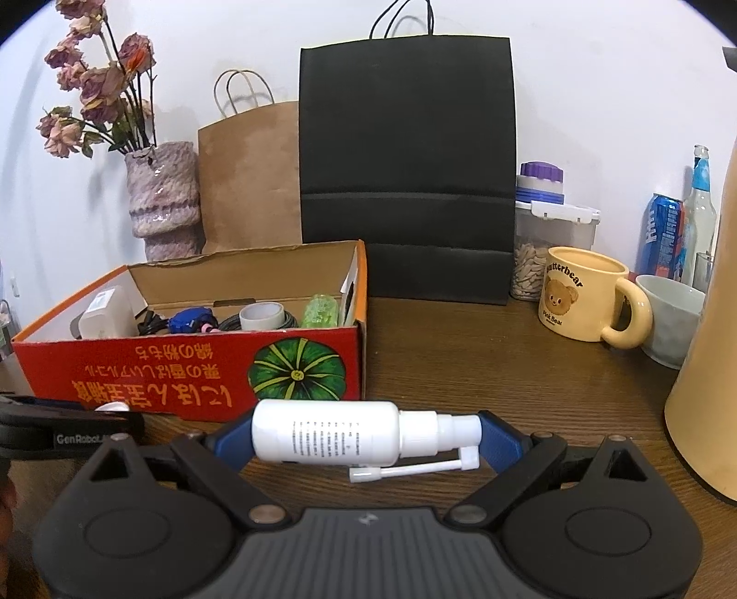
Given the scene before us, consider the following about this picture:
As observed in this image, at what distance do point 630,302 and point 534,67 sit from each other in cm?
36.0

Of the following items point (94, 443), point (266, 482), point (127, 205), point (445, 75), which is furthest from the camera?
point (127, 205)

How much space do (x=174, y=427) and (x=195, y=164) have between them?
478mm

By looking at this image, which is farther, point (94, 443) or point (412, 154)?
point (412, 154)

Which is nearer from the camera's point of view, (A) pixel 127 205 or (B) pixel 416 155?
(B) pixel 416 155

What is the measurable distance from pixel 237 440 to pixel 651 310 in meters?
0.33

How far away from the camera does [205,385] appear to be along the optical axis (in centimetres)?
19.9

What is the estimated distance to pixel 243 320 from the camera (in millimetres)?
306

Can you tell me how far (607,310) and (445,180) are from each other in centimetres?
22.1

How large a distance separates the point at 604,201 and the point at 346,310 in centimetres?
42.6

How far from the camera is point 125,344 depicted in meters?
0.18

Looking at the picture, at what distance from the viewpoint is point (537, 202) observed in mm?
330

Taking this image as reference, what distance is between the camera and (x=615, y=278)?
26.4 cm

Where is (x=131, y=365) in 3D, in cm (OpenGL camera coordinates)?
(-16.1, -2.2, -19.0)

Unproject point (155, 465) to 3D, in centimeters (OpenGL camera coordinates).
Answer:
(-5.9, -3.6, -7.5)

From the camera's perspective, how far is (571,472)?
7.9 cm

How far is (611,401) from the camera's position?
216 millimetres

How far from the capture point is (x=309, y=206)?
0.40 metres

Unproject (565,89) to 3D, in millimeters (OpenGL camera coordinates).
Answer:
(281, 350, -338)

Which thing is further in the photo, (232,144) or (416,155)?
(232,144)

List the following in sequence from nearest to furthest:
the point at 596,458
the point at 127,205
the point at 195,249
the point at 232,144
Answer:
the point at 596,458, the point at 232,144, the point at 195,249, the point at 127,205

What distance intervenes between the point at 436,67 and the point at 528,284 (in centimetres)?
28.2

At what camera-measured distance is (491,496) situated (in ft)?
0.20
